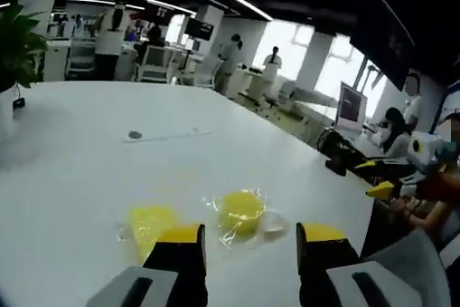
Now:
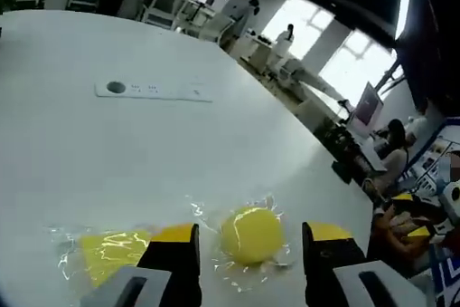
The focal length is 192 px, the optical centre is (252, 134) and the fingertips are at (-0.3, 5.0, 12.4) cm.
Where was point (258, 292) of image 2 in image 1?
[255, 256]
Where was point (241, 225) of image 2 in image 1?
[236, 204]
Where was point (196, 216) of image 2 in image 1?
[209, 208]
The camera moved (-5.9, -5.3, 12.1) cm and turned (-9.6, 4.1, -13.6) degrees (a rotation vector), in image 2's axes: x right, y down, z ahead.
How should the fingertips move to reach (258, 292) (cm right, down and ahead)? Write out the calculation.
In image 1: (255, 256)
Lens distortion: too large to triangulate
Estimated depth ~ 17.8 cm
Right of the camera ~ 0.9 cm
Down from the camera ~ 19.4 cm
From the fingertips = (right, down, depth) - fingertips = (0.9, 19.4, 17.8) - (-0.3, 5.0, 12.4) = (1.2, 14.4, 5.4) cm
Between the fingers? no
